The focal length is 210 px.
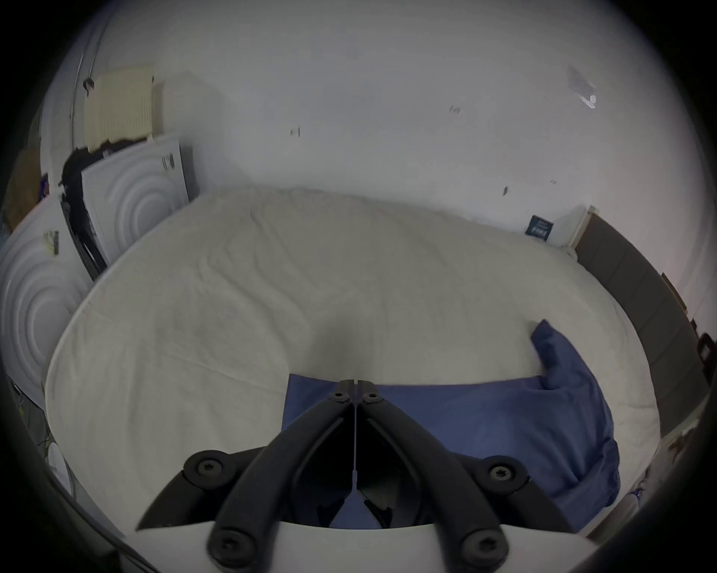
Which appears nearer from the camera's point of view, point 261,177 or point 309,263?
point 309,263

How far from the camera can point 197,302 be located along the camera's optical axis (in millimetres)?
320

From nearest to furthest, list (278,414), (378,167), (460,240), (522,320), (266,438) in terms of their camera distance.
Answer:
(266,438)
(278,414)
(522,320)
(460,240)
(378,167)

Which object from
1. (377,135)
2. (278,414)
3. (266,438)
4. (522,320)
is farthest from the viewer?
(377,135)

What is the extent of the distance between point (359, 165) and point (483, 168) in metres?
0.548

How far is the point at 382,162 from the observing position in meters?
0.794

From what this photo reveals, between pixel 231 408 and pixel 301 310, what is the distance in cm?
18.7

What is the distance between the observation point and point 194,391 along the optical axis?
213 millimetres

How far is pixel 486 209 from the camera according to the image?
859 mm

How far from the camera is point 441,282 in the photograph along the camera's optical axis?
17.64 inches

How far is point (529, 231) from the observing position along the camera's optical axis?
876mm

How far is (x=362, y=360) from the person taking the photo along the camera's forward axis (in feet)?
0.960

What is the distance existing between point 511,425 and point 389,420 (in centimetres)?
30.9

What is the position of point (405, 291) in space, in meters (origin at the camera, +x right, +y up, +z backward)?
(0.092, -0.008, -0.412)

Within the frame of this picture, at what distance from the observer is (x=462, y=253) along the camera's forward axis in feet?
1.859

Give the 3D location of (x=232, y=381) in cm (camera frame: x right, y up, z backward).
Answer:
(-17.1, -12.7, -23.8)

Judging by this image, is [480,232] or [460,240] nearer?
[460,240]

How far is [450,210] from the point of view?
35.13 inches

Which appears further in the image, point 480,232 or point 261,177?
point 261,177

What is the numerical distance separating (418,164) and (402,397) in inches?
34.29

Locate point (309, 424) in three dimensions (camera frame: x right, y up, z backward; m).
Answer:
(-0.018, -0.050, -0.067)

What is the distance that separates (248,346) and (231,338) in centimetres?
3.2

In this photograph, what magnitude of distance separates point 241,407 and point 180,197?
1.116 m
